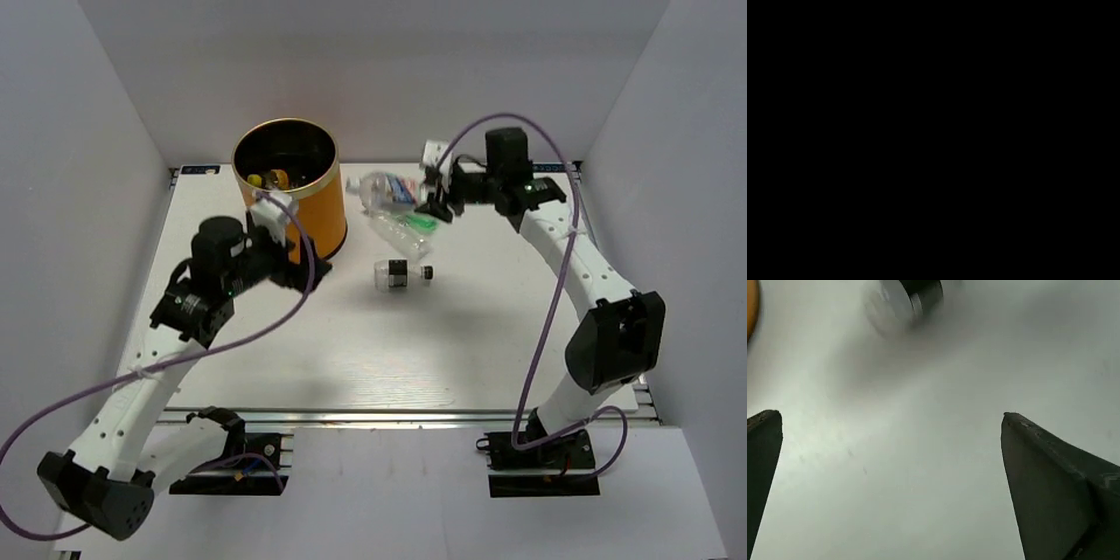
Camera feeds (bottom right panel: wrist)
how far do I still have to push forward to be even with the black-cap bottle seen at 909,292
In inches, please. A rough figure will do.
about 10 inches
